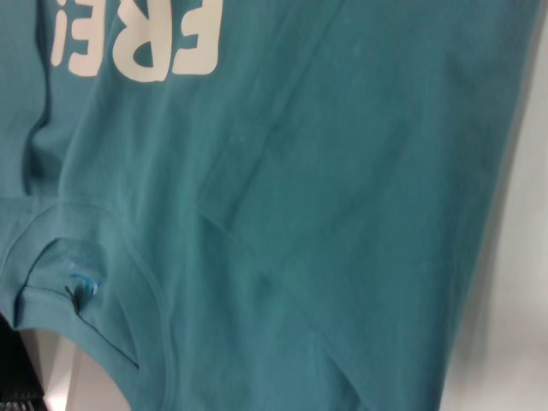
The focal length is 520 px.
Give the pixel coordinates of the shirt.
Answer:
(342,171)

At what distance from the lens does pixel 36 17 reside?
0.36 m
